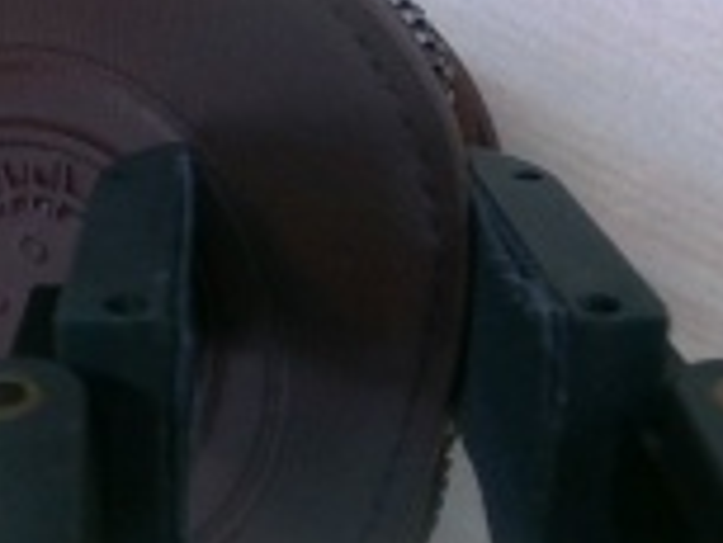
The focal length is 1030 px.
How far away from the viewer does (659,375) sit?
0.254 feet

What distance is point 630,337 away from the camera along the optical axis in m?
0.076

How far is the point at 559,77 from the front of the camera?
13.8 cm

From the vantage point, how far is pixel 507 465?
0.087 metres

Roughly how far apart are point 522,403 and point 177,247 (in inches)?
1.15

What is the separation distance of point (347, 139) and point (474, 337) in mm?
21

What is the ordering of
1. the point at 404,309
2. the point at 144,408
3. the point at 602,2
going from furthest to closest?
the point at 602,2 > the point at 404,309 > the point at 144,408

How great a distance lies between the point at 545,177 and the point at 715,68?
0.051 metres

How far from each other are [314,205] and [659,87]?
6.4 centimetres

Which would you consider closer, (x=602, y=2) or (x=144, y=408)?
(x=144, y=408)

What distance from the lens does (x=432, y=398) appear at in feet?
0.312

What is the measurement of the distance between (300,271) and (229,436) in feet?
0.059

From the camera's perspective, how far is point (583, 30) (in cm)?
13.6

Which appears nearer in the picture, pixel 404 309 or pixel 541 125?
pixel 404 309

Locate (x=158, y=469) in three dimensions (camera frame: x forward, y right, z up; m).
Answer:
(0.074, -0.015, -0.014)

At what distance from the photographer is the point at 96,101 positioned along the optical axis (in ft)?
0.311

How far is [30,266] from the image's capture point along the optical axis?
0.333 ft

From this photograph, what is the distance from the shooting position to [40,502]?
60 millimetres

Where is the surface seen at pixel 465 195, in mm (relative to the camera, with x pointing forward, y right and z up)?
(93, 9, 7)

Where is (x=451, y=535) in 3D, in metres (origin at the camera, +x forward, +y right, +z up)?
(0.155, 0.012, -0.038)

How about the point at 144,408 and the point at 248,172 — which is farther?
the point at 248,172

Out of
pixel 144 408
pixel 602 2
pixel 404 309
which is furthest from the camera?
pixel 602 2
